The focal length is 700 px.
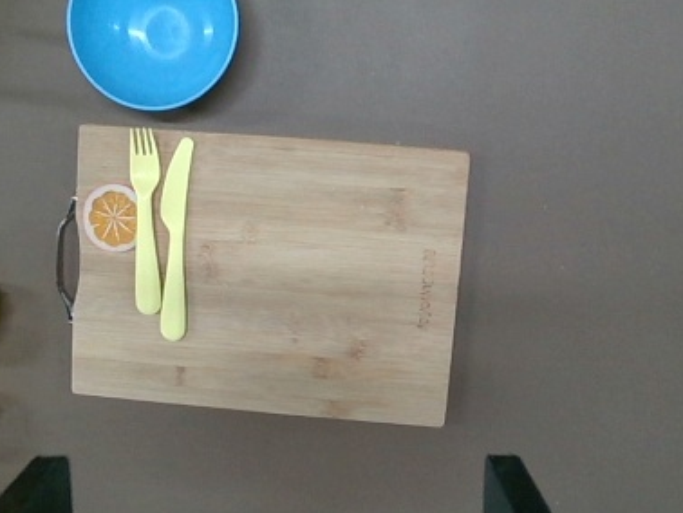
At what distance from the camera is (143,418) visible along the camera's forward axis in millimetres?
632

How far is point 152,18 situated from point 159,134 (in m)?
0.096

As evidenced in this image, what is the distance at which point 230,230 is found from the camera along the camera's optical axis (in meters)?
0.587

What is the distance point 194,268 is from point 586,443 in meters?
0.372

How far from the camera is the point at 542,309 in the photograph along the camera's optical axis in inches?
23.90

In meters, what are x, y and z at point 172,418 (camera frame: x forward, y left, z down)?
(0.631, 0.151, 0.143)

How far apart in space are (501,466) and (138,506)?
575 millimetres

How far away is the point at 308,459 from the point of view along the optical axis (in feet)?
2.080

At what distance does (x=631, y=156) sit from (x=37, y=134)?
50.6 cm

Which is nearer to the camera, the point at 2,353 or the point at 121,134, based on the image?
the point at 121,134

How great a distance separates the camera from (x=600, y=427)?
2.042 ft

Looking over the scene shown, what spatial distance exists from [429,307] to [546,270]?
106 millimetres

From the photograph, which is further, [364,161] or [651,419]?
[651,419]

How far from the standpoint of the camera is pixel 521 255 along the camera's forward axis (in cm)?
60.0

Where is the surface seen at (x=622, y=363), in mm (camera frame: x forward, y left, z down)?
(613, -241, 91)

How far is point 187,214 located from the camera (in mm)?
585

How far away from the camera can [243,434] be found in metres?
0.632

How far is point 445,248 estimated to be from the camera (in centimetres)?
58.5

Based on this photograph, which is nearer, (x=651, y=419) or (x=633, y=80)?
(x=633, y=80)

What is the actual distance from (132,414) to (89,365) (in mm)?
60

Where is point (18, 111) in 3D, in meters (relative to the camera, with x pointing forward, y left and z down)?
(0.590, 0.279, -0.126)
